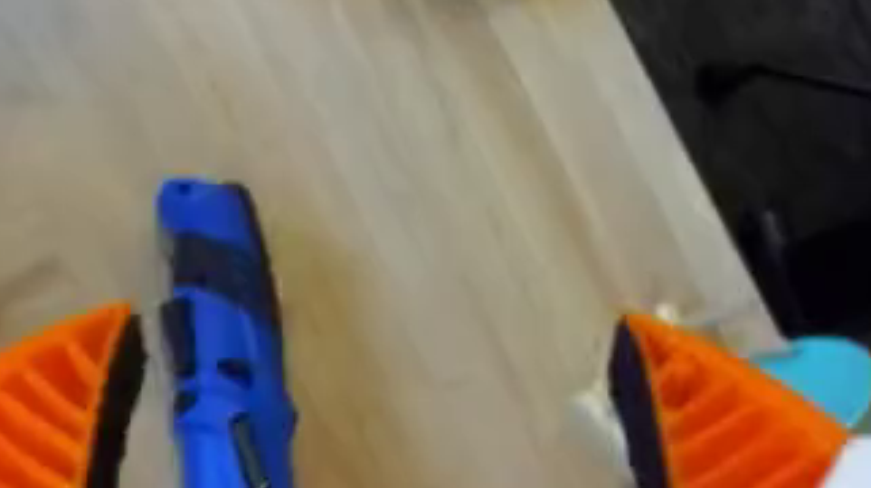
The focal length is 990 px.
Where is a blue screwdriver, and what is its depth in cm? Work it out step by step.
Position in the image: (234, 418)
Opposite edges: (177, 438), (293, 424)
Size in pixels = sqrt((293 - 177)^2 + (438 - 424)^2) = 117 px
Real size ≈ 4.9 cm
Distance = focal length * real size / size in pixels = 990 * 4.9 / 117 = 41.5 cm
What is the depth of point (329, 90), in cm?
51.1
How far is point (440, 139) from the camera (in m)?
0.53
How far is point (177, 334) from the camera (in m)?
0.42
